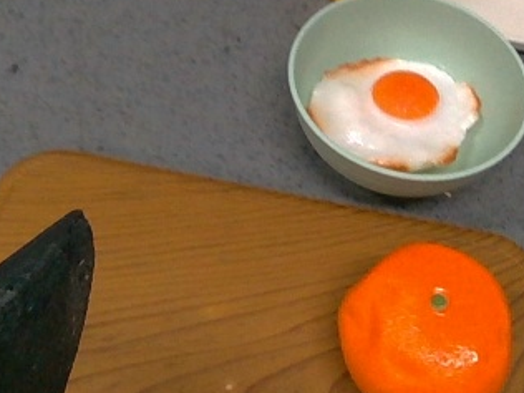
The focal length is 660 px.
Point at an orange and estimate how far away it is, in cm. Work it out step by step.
Location: (425, 330)
Edge pixels: (339, 334), (511, 334)
Apparent size = 511 − 339 = 172 px
True size ≈ 7.2 cm
Depth = focal length × true size ÷ apparent size = 660 × 7.2 ÷ 172 = 27.6 cm
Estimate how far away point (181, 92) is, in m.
0.420
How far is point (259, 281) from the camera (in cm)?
33.3
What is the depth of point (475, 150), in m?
0.371
